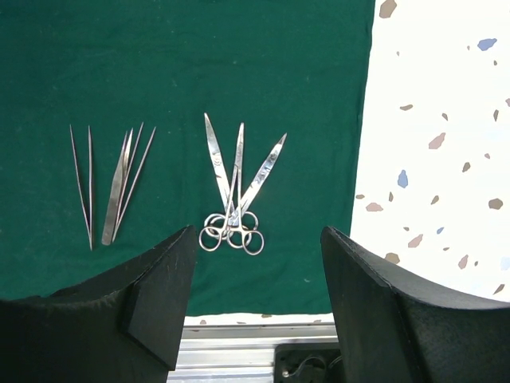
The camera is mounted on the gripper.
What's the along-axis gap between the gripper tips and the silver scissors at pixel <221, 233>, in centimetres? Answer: Approx. 10.7 cm
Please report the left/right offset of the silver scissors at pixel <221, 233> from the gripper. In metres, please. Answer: 0.042 m to the left
